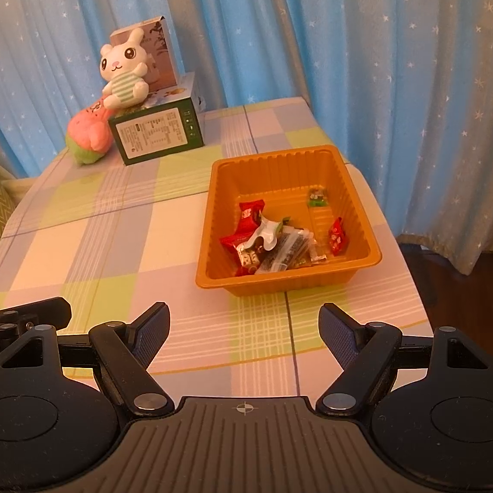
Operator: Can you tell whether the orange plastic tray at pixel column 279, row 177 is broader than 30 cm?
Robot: no
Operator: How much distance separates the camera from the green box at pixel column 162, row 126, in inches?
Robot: ~28 in
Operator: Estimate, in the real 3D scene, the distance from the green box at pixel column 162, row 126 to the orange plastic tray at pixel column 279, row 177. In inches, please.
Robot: ~13 in
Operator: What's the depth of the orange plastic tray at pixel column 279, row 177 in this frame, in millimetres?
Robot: ~562 mm
